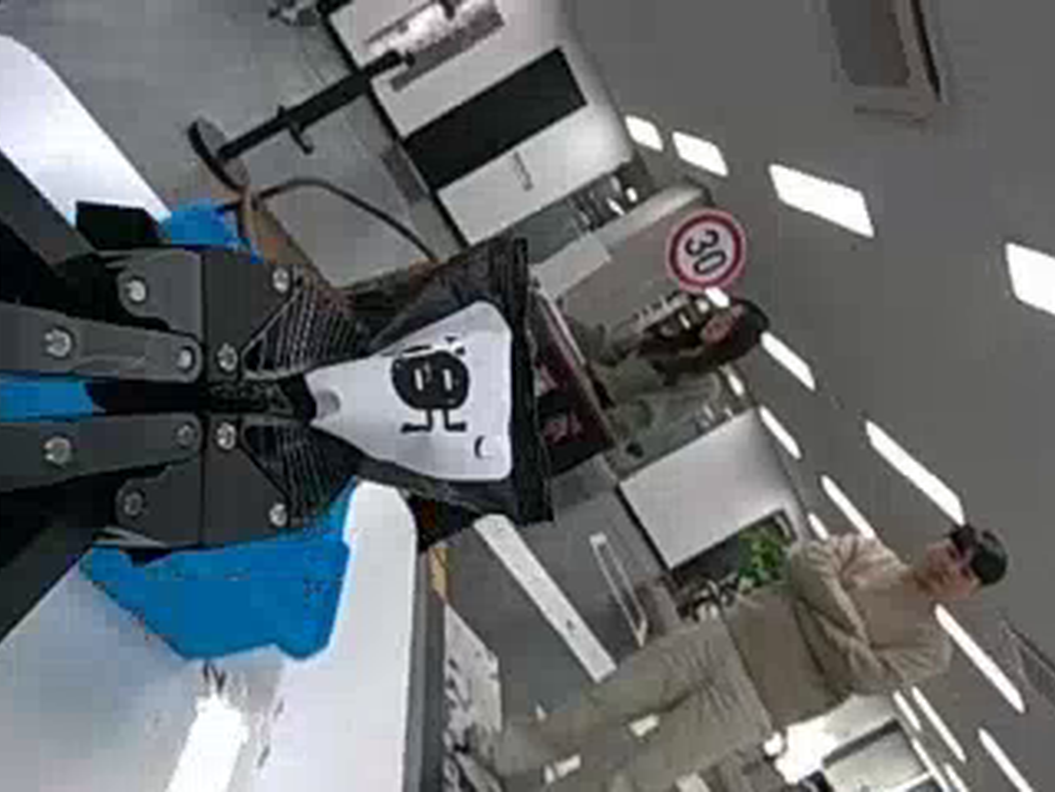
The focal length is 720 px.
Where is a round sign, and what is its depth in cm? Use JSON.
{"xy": [703, 242], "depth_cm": 396.5}
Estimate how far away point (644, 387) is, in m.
2.598
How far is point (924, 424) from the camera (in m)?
4.533
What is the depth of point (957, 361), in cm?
378.2
